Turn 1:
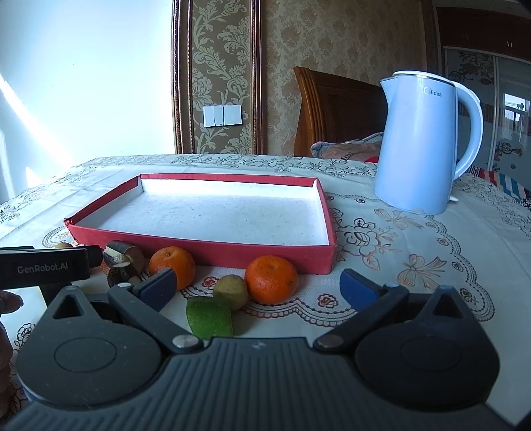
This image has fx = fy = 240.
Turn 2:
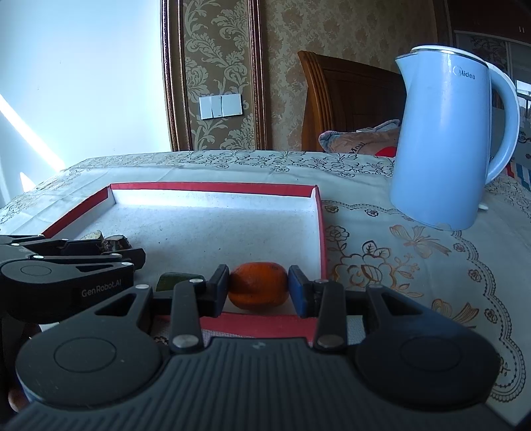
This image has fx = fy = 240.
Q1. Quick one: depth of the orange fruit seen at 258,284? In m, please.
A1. 0.130 m

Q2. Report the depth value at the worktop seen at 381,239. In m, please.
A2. 0.246 m

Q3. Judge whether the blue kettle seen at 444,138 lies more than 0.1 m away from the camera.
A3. Yes

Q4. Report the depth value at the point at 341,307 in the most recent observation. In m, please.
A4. 0.073 m

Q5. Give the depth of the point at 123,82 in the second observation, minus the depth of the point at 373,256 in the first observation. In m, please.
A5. 0.491 m

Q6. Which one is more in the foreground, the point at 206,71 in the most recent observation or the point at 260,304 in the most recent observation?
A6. The point at 260,304 in the most recent observation

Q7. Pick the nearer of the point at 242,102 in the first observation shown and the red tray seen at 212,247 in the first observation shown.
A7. The red tray seen at 212,247 in the first observation shown

